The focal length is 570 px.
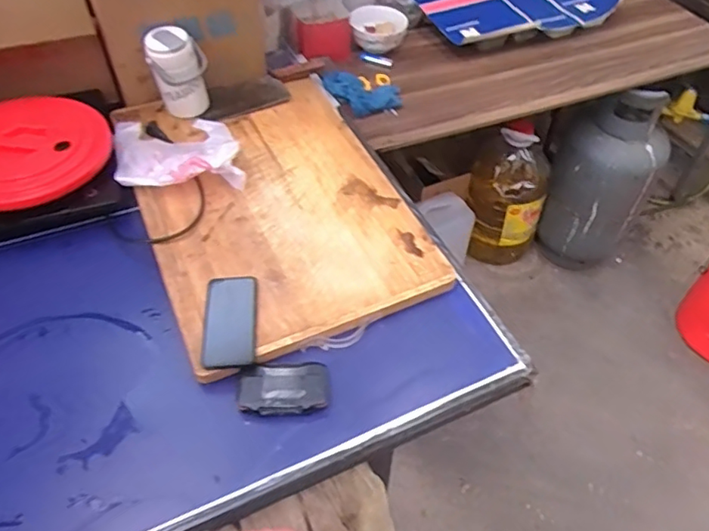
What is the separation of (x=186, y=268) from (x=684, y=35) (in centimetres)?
156.5

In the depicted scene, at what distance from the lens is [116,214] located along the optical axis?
1057mm

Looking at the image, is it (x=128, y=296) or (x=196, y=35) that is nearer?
(x=128, y=296)

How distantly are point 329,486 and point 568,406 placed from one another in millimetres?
958

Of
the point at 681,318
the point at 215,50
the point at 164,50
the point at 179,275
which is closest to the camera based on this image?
the point at 179,275

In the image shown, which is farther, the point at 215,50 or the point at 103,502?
the point at 215,50

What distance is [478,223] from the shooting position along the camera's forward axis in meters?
1.94

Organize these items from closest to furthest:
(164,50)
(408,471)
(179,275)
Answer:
1. (179,275)
2. (164,50)
3. (408,471)

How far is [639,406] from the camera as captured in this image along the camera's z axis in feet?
5.49

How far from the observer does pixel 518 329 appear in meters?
1.85

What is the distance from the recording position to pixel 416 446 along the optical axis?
60.78 inches

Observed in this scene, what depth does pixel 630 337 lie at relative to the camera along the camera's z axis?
182.4 centimetres

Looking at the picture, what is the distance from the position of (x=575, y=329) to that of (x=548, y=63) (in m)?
0.86

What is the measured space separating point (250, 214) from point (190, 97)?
1.083ft

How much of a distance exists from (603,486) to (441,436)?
1.469 ft

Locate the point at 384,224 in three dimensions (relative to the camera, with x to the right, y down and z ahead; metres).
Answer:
(0.055, -0.073, 1.016)

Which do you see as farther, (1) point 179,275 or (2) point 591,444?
(2) point 591,444

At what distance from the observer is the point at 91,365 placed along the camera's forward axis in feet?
2.91

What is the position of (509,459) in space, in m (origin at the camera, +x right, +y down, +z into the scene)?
(0.433, 0.540, 1.557)

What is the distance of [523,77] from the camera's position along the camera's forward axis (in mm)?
1416

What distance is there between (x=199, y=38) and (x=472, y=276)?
1.12 metres

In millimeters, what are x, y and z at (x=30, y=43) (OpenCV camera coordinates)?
(-611, -420, 1109)

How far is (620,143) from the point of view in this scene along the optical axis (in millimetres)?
1602
